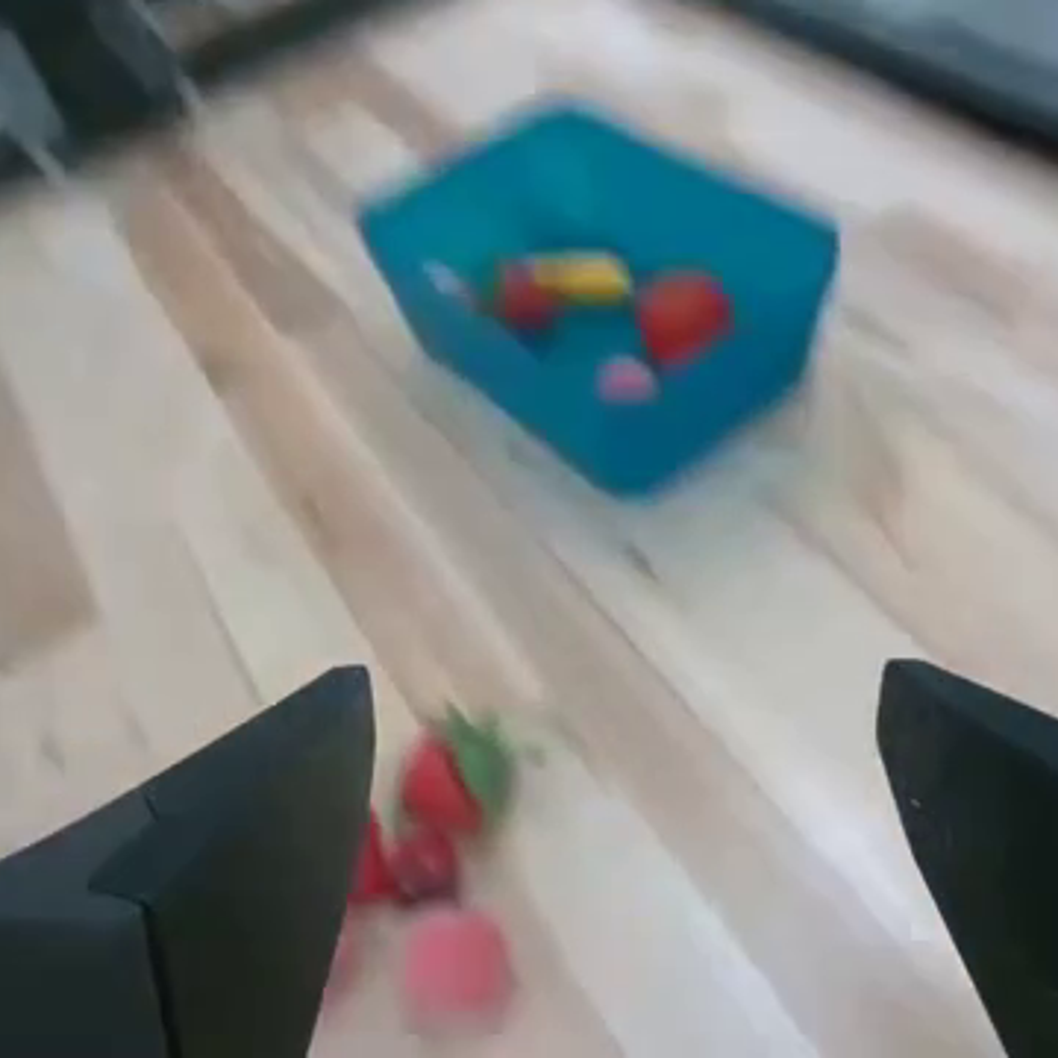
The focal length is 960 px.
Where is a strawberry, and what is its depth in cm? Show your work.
Pixel: (459, 765)
Opposite edges: (444, 829), (471, 721)
Apparent size = √((471 - 444)² + (829 - 721)²) = 111 px
Actual size ≈ 3.5 cm
Depth = focal length × actual size / apparent size = 960 × 3.5 / 111 = 30.3 cm
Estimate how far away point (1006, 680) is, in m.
0.311
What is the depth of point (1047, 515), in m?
0.346
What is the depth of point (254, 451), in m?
0.441
